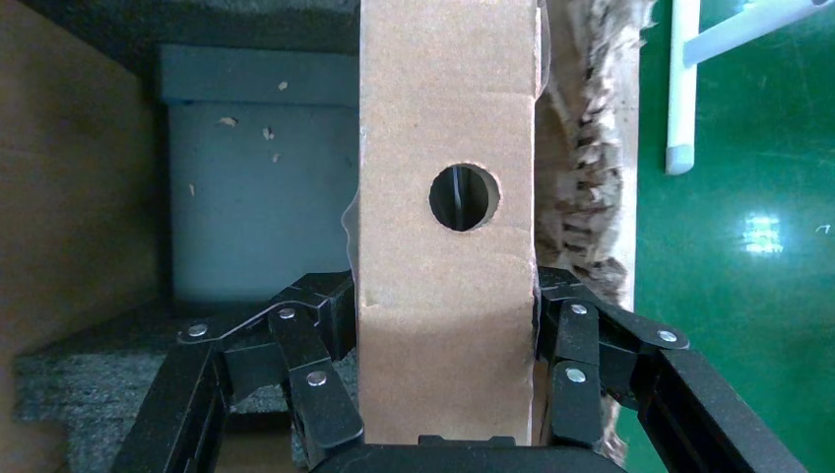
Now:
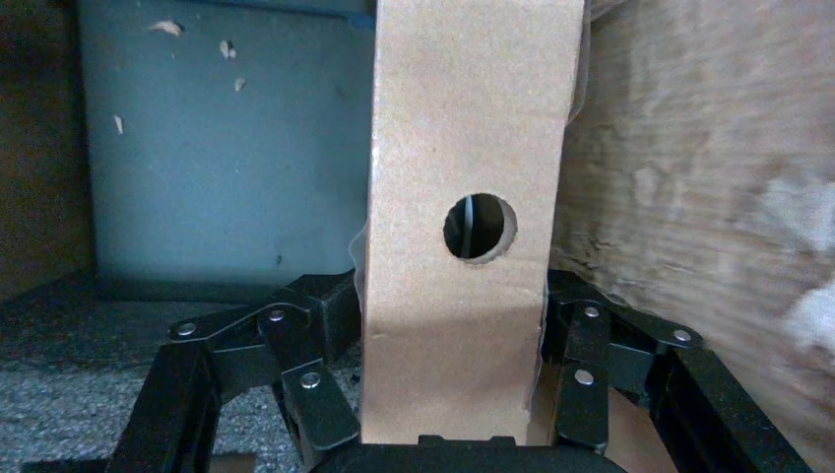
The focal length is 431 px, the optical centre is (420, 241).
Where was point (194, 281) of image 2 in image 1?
[242, 301]
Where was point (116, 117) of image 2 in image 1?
[190, 185]
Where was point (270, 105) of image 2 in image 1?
[298, 171]
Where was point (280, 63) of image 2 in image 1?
[304, 141]
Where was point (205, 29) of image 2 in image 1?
[252, 120]
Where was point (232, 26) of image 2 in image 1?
[271, 117]
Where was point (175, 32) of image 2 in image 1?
[232, 123]
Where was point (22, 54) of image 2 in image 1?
[133, 146]
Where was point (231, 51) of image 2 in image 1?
[271, 135]
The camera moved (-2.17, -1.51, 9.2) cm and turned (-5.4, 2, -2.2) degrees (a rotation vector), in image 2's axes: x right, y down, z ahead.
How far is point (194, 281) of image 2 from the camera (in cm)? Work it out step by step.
In image 1: (242, 301)
Lens distortion: small
Corrected for the turn = (242, 301) rotated by (5.4, -2, 2.2) degrees = (224, 253)
Disparity in x = 224 - 194 = 30 px
Pixels from centre = 224 - 420 = -196 px
Depth = (focal length · move right - pixels from centre · move ahead) / disparity = (431 · (-2.17) - (-196) · 9.2) / 30 = (-935.27 - (-1803.2)) / 30 = 867.93 / 30 = 28.9 cm
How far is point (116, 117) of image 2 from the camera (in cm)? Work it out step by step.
In image 1: (190, 185)
Lens distortion: small
Corrected for the turn = (190, 185) rotated by (5.4, -2, 2.2) degrees = (169, 132)
Disparity in x = 169 - 116 = 53 px
Pixels from centre = 169 - 420 = -251 px
Depth = (focal length · move right - pixels from centre · move ahead) / disparity = (431 · (-2.17) - (-251) · 9.2) / 53 = (-935.27 - (-2309.2)) / 53 = 1373.93 / 53 = 25.9 cm
